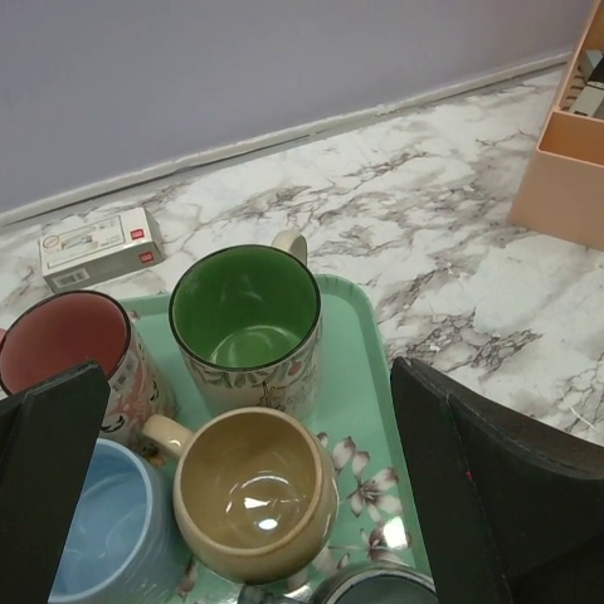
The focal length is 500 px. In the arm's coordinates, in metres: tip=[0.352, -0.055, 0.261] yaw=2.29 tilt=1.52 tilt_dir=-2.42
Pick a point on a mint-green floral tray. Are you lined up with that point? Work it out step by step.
Mint-green floral tray: at (376, 525)
Spot straight below the gripper: (293, 544)
Gap right in the image ≈ 0.060 m
Gap up in the image ≈ 0.010 m
Image right, in the arm's axes = (cos(yaw), sin(yaw)) = (cos(2.29), sin(2.29)) = (-0.659, 0.752)
Image up, in the arm's axes = (-sin(yaw), cos(yaw)) = (-0.752, -0.659)
Move = gap right * image right + gap up * image up = 0.060 * (-0.659, 0.752) + 0.010 * (-0.752, -0.659) = (-0.047, 0.039) m
New position = tip + move = (0.352, -0.055) + (-0.047, 0.039) = (0.305, -0.016) m
Length of the move = sqrt((-0.047)^2 + 0.039^2) = 0.061 m
Lined up (within 0.02 m)? 0.061 >= 0.02, so no
